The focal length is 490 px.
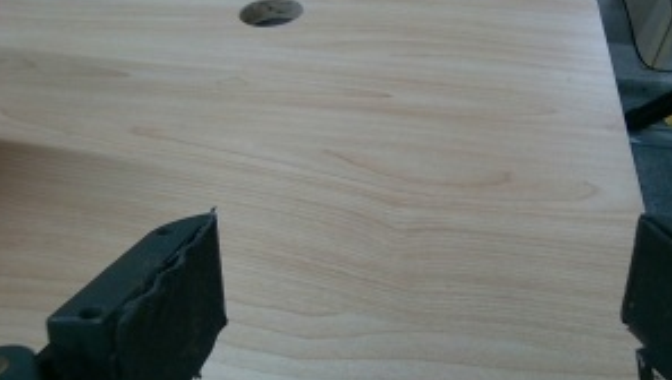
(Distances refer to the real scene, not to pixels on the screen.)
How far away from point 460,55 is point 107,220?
23.8 centimetres

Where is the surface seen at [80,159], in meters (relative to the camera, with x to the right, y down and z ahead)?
(-0.139, -0.016, 0.282)

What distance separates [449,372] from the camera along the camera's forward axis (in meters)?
0.175

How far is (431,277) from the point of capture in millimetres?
206

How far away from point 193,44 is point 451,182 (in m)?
0.227

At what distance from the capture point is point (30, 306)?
21.4 cm

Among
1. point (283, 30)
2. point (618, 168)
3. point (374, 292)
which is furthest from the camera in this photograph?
point (283, 30)

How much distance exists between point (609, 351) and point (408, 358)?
0.076 metres

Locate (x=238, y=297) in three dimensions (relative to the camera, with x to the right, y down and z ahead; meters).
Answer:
(-0.040, 0.045, 0.208)

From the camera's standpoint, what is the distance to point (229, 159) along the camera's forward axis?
27.2 centimetres

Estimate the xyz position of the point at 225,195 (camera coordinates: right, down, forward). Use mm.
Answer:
(-55, 3, 252)

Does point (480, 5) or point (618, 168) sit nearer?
point (618, 168)

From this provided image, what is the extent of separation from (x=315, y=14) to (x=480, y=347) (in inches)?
11.59

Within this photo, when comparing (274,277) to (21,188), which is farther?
(21,188)

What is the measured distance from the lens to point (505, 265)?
206 millimetres

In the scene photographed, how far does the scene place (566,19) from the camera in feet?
1.177

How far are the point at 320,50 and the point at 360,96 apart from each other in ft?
0.208

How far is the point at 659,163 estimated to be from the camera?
104.7 centimetres

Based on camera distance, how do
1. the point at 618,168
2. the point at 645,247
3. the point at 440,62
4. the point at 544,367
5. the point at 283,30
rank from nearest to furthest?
the point at 645,247 < the point at 544,367 < the point at 618,168 < the point at 440,62 < the point at 283,30

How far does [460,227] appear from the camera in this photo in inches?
8.82

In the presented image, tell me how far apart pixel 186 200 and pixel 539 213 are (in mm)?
172

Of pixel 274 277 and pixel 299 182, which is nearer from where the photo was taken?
pixel 274 277

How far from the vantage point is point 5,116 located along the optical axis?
1.046 ft
